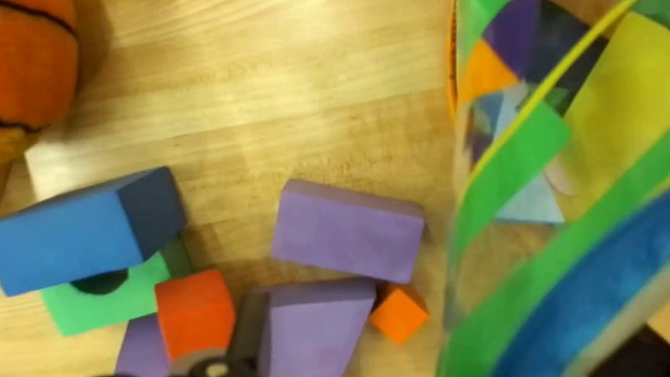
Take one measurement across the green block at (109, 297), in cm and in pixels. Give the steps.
True size ≈ 8.1 cm
Edges: (52, 319), (191, 266)
Size in the image = √((191 - 52)² + (319 - 266)²) = 149 px
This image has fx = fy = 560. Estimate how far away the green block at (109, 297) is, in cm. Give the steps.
Depth = focal length × true size / size in the image = 560 × 8.1 / 149 = 30.4 cm
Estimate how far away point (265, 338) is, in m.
0.134
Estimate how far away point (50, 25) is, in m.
0.254
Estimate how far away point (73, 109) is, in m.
0.316
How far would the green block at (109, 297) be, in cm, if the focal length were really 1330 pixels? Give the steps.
Depth = focal length × true size / size in the image = 1330 × 8.1 / 149 = 72.3 cm
